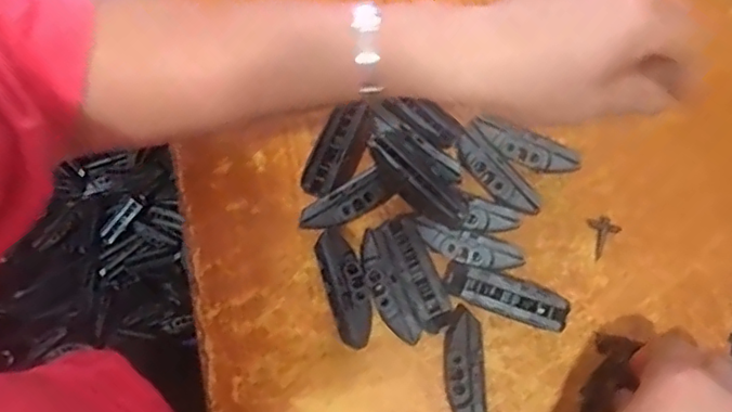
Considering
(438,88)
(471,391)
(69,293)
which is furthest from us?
(69,293)

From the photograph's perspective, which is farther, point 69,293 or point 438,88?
point 69,293

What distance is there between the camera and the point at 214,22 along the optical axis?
283 mm

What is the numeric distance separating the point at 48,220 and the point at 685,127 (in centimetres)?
72.6

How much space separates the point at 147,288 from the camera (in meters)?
0.786

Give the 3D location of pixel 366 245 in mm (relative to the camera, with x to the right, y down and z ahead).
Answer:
(0, 24, 382)

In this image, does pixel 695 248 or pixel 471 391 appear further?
pixel 695 248

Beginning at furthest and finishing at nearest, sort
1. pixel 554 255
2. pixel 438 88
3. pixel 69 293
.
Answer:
pixel 69 293, pixel 554 255, pixel 438 88

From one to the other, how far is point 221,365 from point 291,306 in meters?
0.054

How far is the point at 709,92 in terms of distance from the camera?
1.384ft

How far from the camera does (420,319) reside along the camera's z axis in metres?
0.368

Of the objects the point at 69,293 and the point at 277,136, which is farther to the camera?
the point at 69,293

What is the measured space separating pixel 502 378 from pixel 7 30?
1.027 ft

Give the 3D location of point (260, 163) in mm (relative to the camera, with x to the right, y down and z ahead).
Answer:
(-68, -28, 406)

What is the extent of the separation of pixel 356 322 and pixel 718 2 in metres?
0.342

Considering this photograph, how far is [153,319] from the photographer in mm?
774

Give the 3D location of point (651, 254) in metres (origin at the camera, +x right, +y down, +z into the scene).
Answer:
(0.180, 0.030, 0.397)

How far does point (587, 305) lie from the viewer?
38.8 centimetres

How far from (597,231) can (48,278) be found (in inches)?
27.38

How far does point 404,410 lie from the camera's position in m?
0.370

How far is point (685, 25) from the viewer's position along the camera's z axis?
29.6cm

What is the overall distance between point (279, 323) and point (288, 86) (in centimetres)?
15.5

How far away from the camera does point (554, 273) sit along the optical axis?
396 millimetres
